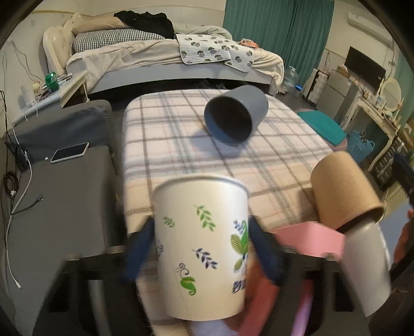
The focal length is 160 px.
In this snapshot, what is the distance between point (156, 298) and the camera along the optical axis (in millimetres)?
96

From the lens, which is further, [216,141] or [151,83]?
[151,83]

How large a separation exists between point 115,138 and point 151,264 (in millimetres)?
541

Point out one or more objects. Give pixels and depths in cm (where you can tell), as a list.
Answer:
- plaid-covered table (168,144): 20.4 cm
- phone (70,152): 42.1 cm
- brown cup (343,191)
- white paper cup (201,245): 7.6 cm
- grey cup (234,116): 21.3 cm
- pink box (310,239): 8.3 cm

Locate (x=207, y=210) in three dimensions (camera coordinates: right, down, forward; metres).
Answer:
(0.003, 0.017, 0.083)

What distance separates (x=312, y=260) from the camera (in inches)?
2.46

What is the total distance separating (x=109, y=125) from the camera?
460 mm

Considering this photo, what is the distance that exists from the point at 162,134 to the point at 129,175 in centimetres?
8.0

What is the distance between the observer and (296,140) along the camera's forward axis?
0.26 metres

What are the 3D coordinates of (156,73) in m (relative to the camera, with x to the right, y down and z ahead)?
(-0.329, -0.767, 0.971)

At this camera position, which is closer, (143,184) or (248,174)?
(143,184)

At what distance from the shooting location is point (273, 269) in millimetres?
63

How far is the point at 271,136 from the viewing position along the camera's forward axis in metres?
0.25

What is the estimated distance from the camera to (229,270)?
0.07 meters

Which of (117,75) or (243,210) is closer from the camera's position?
(243,210)

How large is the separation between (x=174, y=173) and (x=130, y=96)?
132.9cm

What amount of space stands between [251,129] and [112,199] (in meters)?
0.42

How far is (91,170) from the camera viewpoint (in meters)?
0.40
